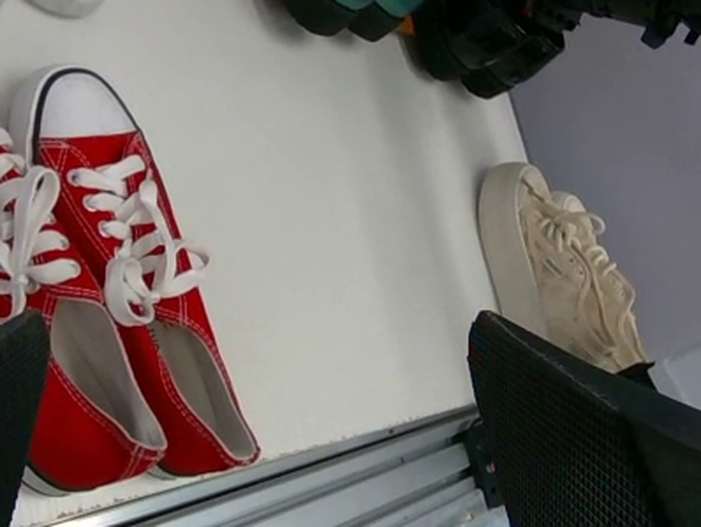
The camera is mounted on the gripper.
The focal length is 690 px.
The surface at 37,270 and the surface at 435,148: which one is nearer to the camera?
The surface at 37,270, I think.

Is the surface at 383,94 nearer the camera than the surface at 560,178 is? Reply YES or NO.
YES

How far is the surface at 553,184 from where the picture was taken? A rough figure will do.
It's 98 cm away.

